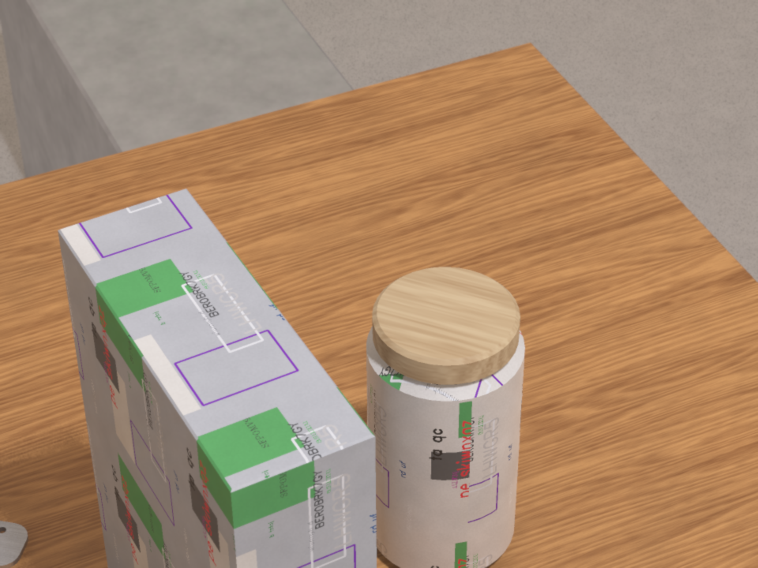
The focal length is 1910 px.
Operator: For this photo, is point x=350, y=567 or the jar at pixel x=444, y=417 closer to the camera?
Robot: Looks like point x=350, y=567.
Operator: Checking: how far is point x=672, y=50 from my camera right now (inches)?
Robot: It's 112.7 in away.
Operator: Is point x=178, y=263 less than 14 in out from the lens?
Robot: no
Operator: How far into the scene is point x=7, y=552, counting from the camera (inches)?
Robot: Point x=7, y=552 sits about 35.3 in away.
Operator: What's the range from the camera to point x=305, y=229 (inches)?
Robot: Roughly 42.7 in.
Operator: What is the distance between the camera and point x=488, y=311 (inches)?
Robot: Estimated at 32.3 in.
Operator: I want to know how far point x=344, y=223 is from the camera. I need it in inches.
Robot: It's about 42.9 in away.
Operator: Work out how far the jar at pixel x=444, y=417 is from point x=488, y=311. I need it in inches.
Robot: Somewhere around 2.0 in.
